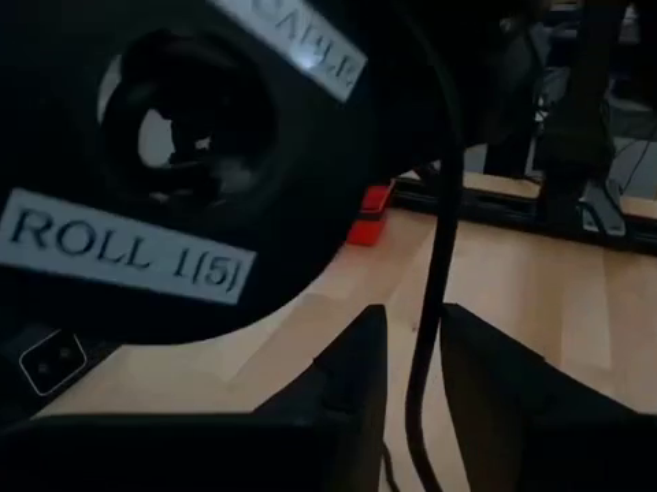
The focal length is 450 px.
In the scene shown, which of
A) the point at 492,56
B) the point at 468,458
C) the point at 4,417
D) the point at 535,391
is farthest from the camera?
the point at 4,417

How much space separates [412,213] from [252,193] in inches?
22.05

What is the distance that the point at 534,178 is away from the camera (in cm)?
67.4

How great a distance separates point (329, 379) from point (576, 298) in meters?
0.456

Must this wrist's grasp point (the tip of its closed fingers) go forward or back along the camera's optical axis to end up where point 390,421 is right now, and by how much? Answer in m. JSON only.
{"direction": "forward", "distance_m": 0.223}

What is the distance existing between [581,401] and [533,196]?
0.622 meters

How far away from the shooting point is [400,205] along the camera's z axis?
2.067 feet

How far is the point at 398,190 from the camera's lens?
0.638 m

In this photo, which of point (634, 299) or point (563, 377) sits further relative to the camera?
point (634, 299)

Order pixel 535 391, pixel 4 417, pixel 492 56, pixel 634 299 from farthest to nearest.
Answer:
1. pixel 634 299
2. pixel 4 417
3. pixel 492 56
4. pixel 535 391

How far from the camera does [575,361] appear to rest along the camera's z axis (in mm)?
368

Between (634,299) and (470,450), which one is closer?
(470,450)

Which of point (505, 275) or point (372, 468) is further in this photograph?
point (505, 275)

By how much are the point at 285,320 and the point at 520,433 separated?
1.274 feet

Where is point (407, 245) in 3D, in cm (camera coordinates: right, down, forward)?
(9.9, -0.1, 54.7)

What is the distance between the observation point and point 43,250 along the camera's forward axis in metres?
0.063

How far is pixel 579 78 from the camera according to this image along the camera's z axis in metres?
0.450

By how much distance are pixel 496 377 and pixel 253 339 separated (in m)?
0.369

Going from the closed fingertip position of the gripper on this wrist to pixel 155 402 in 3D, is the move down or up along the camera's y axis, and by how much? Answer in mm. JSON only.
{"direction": "down", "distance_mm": 104}

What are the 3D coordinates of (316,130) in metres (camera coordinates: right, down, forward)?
(-0.002, -0.020, 0.079)

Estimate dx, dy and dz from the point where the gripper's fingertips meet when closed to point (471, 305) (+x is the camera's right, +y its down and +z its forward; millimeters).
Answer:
(125, 42, 334)

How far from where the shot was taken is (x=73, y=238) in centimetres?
6.4

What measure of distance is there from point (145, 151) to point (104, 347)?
0.390 meters

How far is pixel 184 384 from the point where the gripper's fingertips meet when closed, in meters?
0.316

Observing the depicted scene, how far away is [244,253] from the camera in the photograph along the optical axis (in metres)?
0.077

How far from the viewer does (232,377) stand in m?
0.378

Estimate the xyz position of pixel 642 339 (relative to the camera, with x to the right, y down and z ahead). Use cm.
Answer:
(29.3, 8.8, 38.5)
